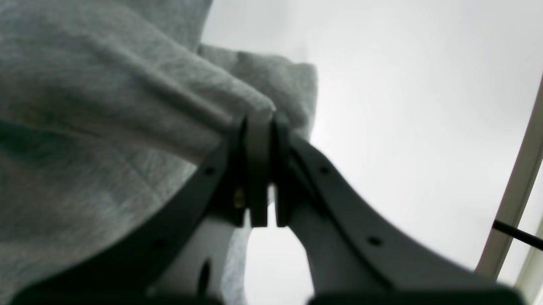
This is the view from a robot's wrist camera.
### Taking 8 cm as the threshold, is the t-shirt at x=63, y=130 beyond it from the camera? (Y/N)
Y

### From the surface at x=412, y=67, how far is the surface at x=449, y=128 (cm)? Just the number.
9.1

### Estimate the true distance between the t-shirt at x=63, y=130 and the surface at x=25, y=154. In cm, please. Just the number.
2.5

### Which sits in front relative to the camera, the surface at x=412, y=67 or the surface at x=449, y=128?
surface at x=412, y=67

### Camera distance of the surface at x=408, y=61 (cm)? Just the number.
23.8

